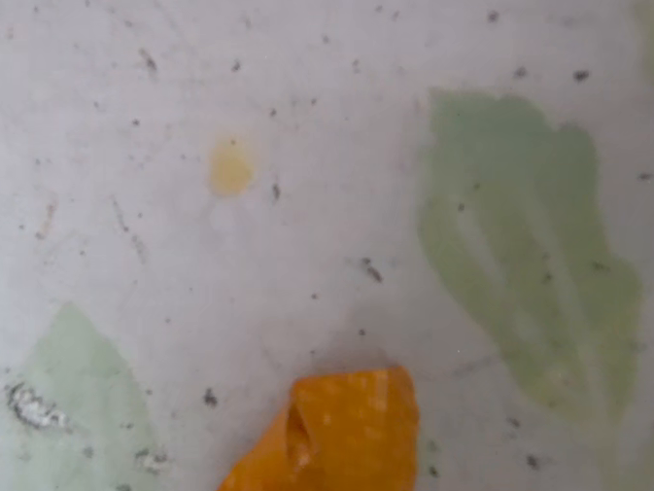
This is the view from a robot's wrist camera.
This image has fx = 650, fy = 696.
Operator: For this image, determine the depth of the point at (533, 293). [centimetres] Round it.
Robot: Depth: 11 centimetres.
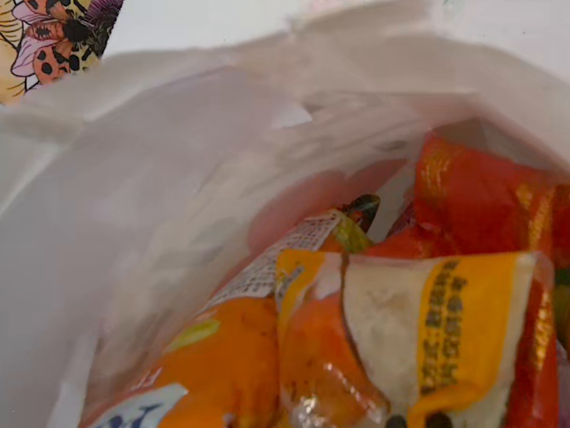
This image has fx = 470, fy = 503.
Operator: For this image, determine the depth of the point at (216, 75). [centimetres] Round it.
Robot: Depth: 9 centimetres.
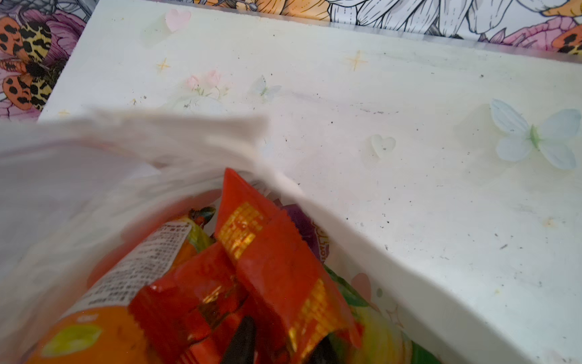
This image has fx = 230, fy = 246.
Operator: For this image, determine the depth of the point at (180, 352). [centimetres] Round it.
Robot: Depth: 7 centimetres.
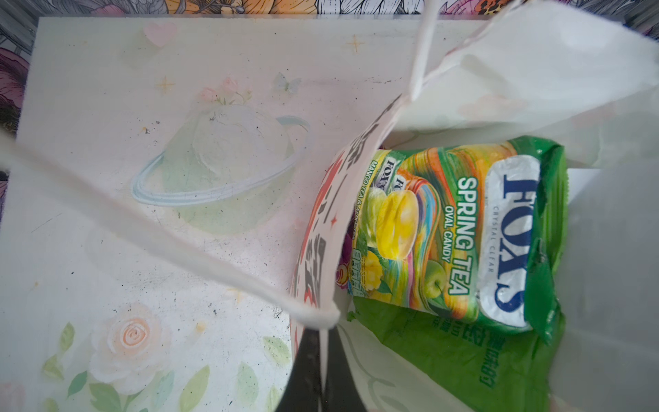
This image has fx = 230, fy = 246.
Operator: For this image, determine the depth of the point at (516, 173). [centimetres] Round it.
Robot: Depth: 13 centimetres.
